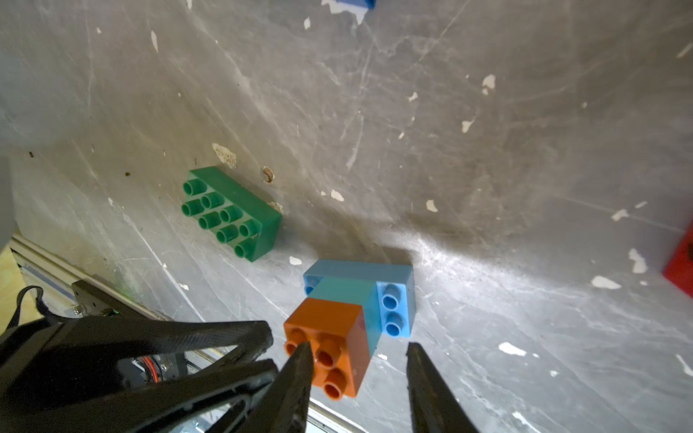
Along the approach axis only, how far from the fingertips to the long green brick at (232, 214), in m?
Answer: Roughly 0.079 m
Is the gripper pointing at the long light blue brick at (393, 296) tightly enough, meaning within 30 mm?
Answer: Yes
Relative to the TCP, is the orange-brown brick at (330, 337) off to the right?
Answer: No
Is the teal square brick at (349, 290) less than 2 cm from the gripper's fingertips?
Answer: No
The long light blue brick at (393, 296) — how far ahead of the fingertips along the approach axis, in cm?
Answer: Roughly 3.2 cm
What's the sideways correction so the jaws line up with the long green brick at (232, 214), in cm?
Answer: Left 8.0 cm
